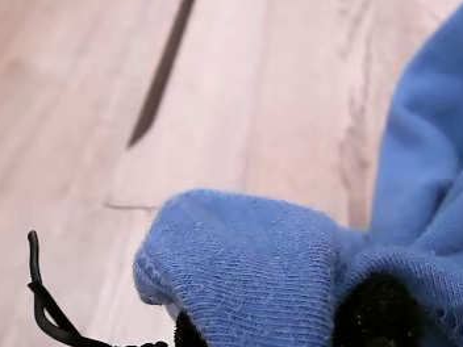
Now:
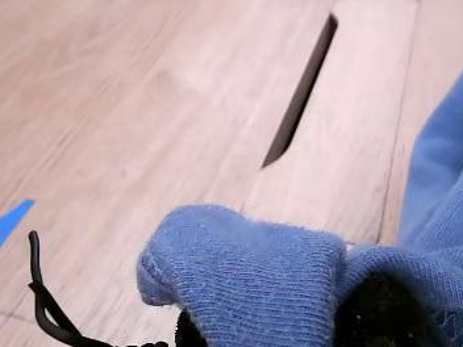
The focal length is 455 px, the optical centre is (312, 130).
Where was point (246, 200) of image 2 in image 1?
[112, 184]
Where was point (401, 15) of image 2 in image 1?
out of view
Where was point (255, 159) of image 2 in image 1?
[120, 141]
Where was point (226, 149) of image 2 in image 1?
[89, 134]
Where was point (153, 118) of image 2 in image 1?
[8, 113]
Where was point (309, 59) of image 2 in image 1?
[170, 29]
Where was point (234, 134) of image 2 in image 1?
[96, 118]
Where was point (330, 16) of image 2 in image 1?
out of view
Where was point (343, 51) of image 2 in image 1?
[204, 17]
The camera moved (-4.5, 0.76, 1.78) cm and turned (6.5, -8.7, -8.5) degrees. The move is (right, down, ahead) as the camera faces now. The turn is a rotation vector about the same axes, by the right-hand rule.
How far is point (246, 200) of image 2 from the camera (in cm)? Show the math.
Same point in image 1: (112, 184)
Lens distortion: small
With the camera's turn undone = (112, 184) rotated by (-6.5, 8.7, 8.5) degrees = (178, 208)
Parallax in x = 178 - 246 = -68 px
Pixels from centre = 178 - 312 = -134 px
Depth = (focal length * move right - pixels from centre * move ahead) / parallax = (455 * (-4.5) - (-134) * 1.78) / (-68) = (-2047.5 - (-238.52)) / (-68) = -1808.98 / (-68) = 26.6 cm
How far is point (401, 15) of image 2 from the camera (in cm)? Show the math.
Same point in image 1: out of view, so can't triangulate
Depth by eye ≈ 41.5 cm
